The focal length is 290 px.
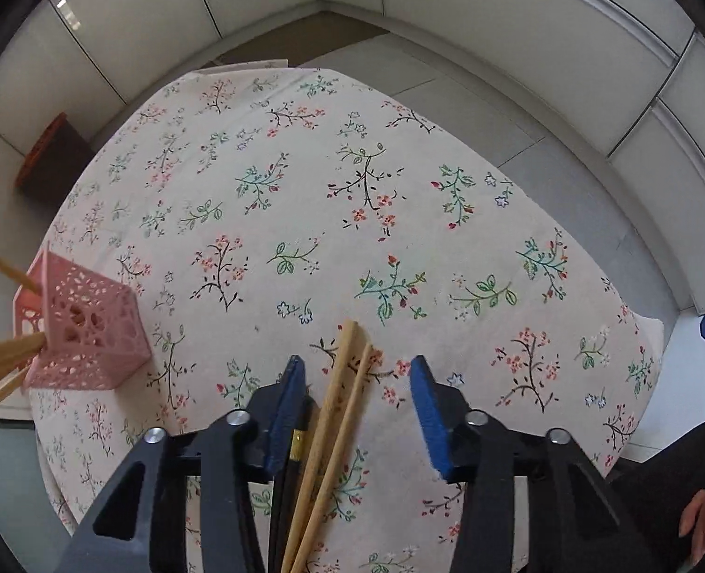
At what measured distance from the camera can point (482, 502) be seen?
0.045 metres

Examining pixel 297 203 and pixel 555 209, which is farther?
pixel 555 209

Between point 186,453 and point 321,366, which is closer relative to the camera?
point 186,453

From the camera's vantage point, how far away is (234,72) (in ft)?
0.809

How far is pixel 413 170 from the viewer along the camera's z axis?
0.640ft

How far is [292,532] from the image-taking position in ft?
0.436

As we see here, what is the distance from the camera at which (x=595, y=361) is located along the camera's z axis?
144 mm

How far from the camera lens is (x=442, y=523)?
129 millimetres

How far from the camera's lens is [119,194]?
226 mm

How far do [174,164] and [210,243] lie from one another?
0.384 feet

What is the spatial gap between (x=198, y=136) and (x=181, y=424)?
26.3 cm

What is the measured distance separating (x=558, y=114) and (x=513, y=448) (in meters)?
0.691

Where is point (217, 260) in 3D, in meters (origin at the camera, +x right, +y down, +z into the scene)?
(-0.097, -0.019, 0.192)

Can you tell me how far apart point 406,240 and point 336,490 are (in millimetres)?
164

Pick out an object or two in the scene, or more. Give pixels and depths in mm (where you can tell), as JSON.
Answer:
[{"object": "floral tablecloth", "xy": [312, 221], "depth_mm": 191}, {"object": "pink perforated holder", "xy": [85, 331]}]

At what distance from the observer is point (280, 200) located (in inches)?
7.83

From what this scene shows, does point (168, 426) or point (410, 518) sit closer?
point (410, 518)

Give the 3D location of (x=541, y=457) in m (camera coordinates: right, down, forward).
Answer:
(0.054, 0.049, 0.059)
